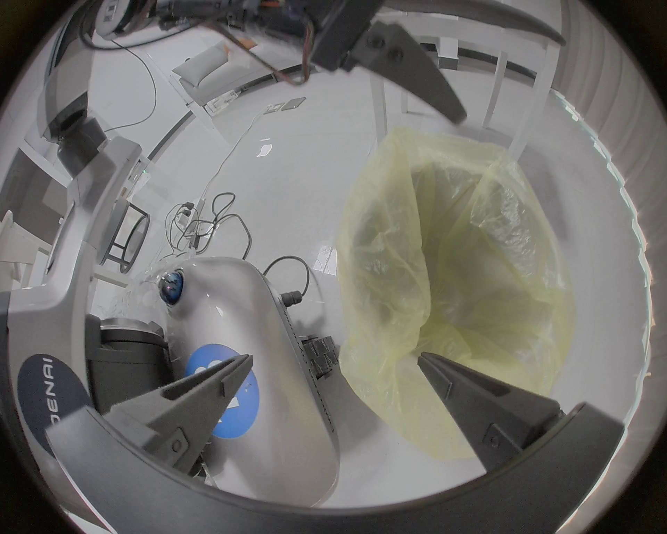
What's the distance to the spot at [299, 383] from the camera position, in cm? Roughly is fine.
16
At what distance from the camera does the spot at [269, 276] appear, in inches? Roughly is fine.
18
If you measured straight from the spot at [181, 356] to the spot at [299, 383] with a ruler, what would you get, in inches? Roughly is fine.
5
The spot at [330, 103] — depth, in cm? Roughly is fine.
73
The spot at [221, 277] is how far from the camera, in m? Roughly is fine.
0.20
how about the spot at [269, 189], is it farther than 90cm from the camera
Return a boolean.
false
